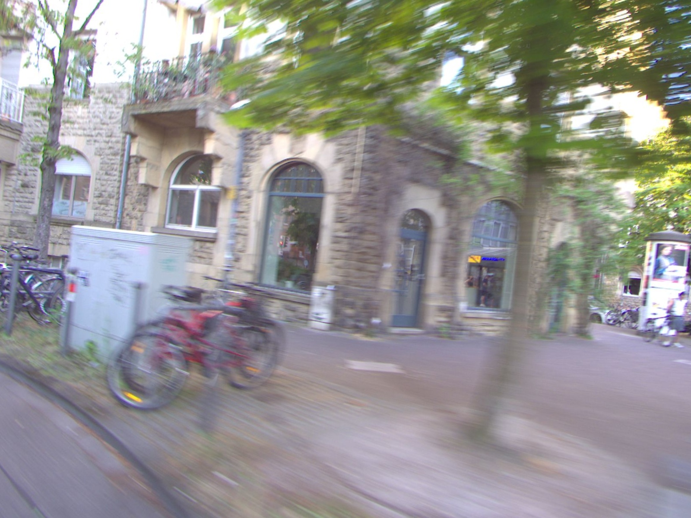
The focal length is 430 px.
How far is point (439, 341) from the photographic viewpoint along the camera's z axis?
903 centimetres

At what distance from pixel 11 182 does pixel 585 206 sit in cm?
1718

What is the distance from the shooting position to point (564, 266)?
1115 cm

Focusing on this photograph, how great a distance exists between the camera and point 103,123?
42.2 ft

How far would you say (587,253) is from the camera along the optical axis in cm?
1244

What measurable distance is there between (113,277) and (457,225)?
23.5ft

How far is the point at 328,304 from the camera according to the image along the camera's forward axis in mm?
8573

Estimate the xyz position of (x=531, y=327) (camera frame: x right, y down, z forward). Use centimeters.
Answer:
(148, 53, 329)

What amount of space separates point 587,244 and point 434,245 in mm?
5949

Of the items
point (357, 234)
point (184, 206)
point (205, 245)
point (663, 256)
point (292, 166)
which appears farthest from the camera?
point (663, 256)

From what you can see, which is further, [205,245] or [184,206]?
[184,206]

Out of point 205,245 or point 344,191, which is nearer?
point 344,191

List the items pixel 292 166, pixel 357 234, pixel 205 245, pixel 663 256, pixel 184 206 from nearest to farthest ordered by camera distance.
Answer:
pixel 357 234 → pixel 292 166 → pixel 205 245 → pixel 184 206 → pixel 663 256

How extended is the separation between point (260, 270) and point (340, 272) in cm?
230

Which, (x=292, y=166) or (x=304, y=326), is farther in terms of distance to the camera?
(x=292, y=166)

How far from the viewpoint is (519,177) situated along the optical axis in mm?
3351

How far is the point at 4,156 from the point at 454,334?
47.7 ft

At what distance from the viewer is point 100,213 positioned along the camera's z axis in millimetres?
12762

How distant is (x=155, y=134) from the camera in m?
11.7

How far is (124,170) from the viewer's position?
40.9ft

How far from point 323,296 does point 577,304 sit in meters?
8.49

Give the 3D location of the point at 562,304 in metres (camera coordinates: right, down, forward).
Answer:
(5.58, 1.13, 10.58)

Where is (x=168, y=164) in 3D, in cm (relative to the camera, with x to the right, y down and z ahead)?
(-466, -241, 1172)
